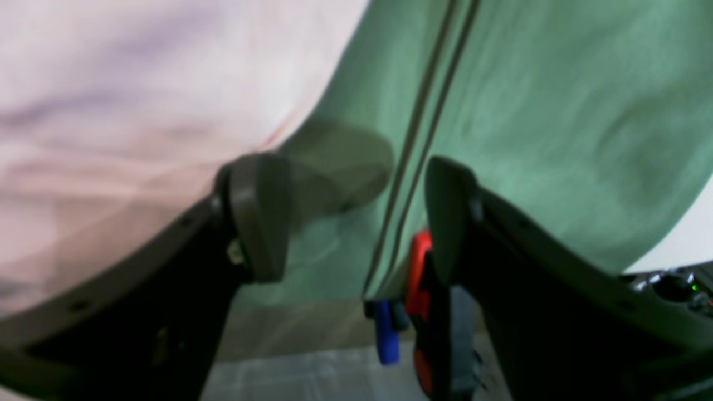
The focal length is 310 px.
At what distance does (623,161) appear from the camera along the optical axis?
15.4 cm

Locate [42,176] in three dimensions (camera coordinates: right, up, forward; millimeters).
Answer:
(-101, 8, 97)

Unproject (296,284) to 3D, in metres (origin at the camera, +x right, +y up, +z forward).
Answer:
(-0.030, -0.041, 0.149)

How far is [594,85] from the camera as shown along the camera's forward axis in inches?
5.09

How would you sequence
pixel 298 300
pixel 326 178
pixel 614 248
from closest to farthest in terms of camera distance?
pixel 326 178, pixel 298 300, pixel 614 248

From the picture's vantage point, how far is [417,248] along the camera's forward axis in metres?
0.151

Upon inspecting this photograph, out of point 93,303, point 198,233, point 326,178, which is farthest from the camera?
point 326,178

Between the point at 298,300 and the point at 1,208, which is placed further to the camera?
the point at 298,300

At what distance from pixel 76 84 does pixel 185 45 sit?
33 millimetres

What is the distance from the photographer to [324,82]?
0.104 m

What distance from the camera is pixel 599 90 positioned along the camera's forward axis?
131 millimetres

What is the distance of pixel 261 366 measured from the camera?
1.294 metres

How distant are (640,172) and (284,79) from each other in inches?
7.25

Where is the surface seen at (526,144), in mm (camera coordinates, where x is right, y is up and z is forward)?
(76, 25, 136)

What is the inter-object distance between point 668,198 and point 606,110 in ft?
0.265

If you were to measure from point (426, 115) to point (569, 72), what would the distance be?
2.44 inches

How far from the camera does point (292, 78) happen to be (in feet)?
0.332

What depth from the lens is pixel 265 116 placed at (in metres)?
0.106

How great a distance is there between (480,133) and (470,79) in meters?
0.024

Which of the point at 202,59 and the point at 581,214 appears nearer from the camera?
the point at 202,59

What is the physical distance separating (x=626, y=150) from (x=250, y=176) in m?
0.178

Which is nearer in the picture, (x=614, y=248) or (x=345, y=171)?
(x=345, y=171)

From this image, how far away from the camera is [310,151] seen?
0.384 feet
